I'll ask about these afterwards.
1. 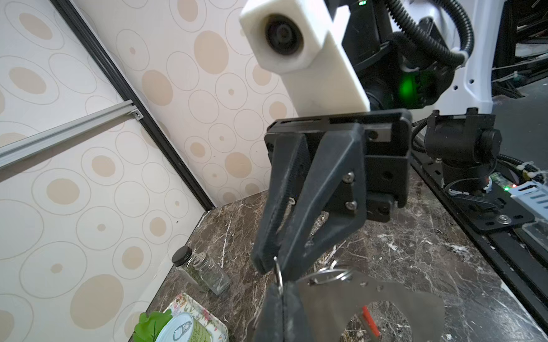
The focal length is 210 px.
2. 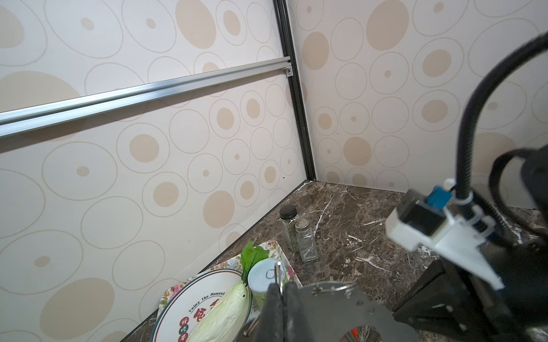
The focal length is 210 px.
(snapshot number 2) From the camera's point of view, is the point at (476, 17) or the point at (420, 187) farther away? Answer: That would be the point at (420, 187).
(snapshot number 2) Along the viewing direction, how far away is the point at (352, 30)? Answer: 61.0 cm from the camera.
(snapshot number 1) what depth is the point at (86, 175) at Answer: Maybe 55.1 cm.
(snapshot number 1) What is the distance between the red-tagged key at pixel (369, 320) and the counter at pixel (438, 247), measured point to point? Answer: Somewhere around 15.6 cm.
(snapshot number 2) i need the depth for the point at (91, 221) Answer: That's 42.4 cm.
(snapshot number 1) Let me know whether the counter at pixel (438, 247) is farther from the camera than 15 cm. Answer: Yes.
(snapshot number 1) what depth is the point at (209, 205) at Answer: Approximately 89.2 cm.
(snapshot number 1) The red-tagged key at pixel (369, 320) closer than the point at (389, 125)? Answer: No.
